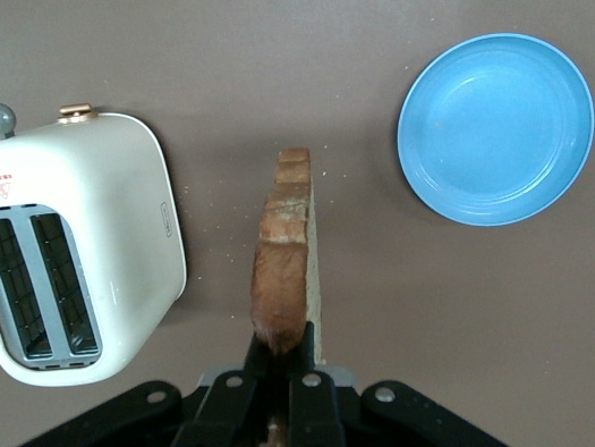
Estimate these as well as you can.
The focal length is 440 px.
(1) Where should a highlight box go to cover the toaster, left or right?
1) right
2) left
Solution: 2)
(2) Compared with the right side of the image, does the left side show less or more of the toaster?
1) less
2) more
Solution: 2)
